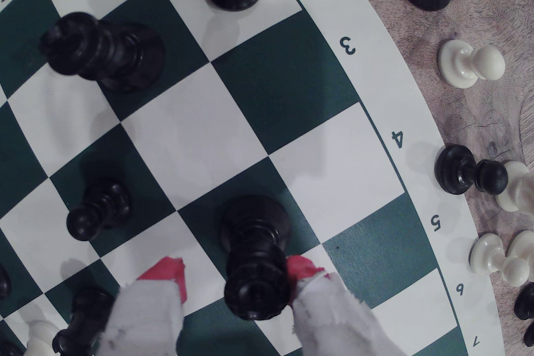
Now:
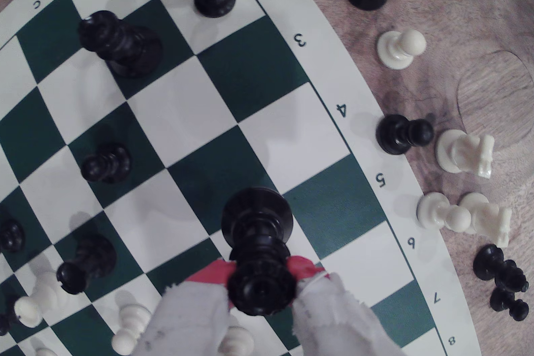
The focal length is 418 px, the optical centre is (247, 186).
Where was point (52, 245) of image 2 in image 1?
[43, 293]
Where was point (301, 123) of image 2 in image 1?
[348, 155]
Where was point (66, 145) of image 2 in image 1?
[48, 177]
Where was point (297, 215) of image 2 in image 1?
[339, 265]
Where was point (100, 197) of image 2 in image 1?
[95, 244]
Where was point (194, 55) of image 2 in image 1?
[209, 62]
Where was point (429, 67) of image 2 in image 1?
[493, 86]
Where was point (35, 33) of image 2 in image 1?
[2, 33]
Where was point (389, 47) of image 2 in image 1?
[456, 62]
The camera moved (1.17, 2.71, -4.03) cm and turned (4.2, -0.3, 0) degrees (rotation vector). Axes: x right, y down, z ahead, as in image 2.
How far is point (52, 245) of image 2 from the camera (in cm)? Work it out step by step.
Match in image 1: (43, 293)
Lens distortion: too large to triangulate
Estimated depth ≈ 19.1 cm
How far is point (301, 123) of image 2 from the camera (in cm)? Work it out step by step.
Match in image 1: (348, 155)
Lens distortion: small
Without the rotation = (348, 155) rotated by (-4.2, 0.3, 0) degrees = (350, 186)
Shift in y = 186 - 123 = 63 px
Pixels from centre = 186 - 186 = 0 px
Depth = (focal length * move down - pixels from centre * move ahead) / shift = (418 * 2.71 - 0 * (-4.03)) / 63 = (1132.78 - 0) / 63 = 1132.78 / 63 = 18.0 cm
